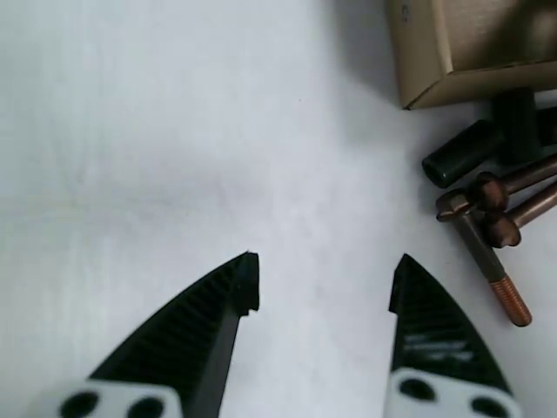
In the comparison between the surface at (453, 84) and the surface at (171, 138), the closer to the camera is the surface at (453, 84).
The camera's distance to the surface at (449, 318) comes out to 9.6 cm.
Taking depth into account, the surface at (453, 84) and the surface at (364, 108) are 4.4 cm apart.
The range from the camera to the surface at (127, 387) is 7.7 cm.
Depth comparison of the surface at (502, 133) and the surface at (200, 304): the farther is the surface at (502, 133).
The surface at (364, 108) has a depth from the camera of 19.8 cm.
